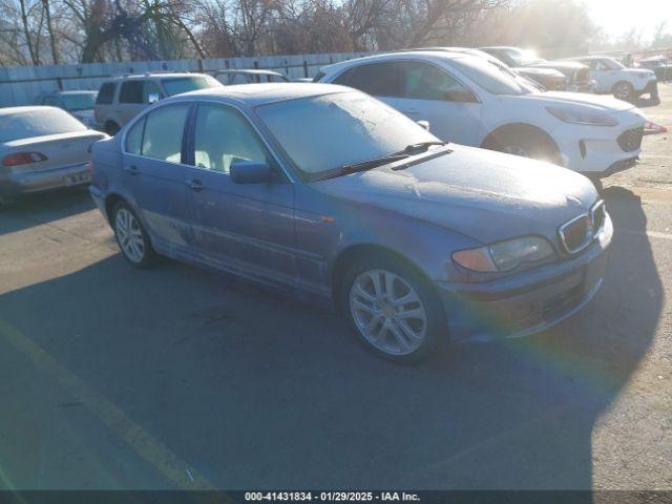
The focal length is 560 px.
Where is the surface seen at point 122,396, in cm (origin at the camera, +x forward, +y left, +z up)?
(341, 131, -89)

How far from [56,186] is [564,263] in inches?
296

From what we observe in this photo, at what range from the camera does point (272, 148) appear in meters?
3.87

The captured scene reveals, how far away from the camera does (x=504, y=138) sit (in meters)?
6.68

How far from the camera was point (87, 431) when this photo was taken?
3115mm

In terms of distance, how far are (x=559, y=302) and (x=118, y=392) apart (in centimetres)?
273

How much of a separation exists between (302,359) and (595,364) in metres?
1.79

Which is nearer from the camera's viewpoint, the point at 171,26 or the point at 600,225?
the point at 600,225

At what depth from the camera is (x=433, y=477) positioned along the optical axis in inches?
101

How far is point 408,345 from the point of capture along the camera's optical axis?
3.38m

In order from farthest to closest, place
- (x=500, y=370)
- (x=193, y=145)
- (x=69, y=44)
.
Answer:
1. (x=69, y=44)
2. (x=193, y=145)
3. (x=500, y=370)

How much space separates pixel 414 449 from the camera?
2.74m

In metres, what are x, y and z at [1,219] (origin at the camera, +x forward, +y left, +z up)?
(8.09, 4.87, 0.47)

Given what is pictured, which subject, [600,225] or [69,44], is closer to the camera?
[600,225]

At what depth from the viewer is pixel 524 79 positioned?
748 centimetres

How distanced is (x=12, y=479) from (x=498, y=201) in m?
3.00

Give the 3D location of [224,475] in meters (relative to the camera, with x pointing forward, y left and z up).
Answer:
(2.70, 0.54, -1.08)

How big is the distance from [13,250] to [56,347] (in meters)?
3.06

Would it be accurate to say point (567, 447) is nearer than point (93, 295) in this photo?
Yes

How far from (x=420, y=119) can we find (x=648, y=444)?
5.23 meters

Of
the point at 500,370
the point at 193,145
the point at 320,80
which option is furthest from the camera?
the point at 320,80

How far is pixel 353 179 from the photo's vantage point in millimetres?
3672

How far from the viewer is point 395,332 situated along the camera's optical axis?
3.43 meters
